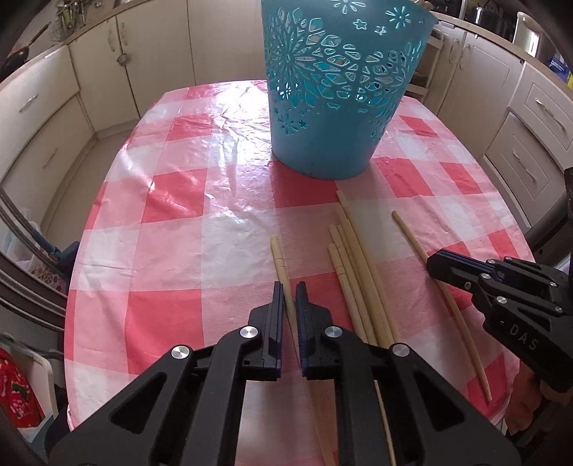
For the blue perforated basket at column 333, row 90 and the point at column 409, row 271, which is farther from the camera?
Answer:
point at column 409, row 271
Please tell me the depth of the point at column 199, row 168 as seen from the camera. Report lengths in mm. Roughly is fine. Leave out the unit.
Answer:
186
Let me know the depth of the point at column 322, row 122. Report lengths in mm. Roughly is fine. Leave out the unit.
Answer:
137
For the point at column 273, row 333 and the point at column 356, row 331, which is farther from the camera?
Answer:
point at column 356, row 331
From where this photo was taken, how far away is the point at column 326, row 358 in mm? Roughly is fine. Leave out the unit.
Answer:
69
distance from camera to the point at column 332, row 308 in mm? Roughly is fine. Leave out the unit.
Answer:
126
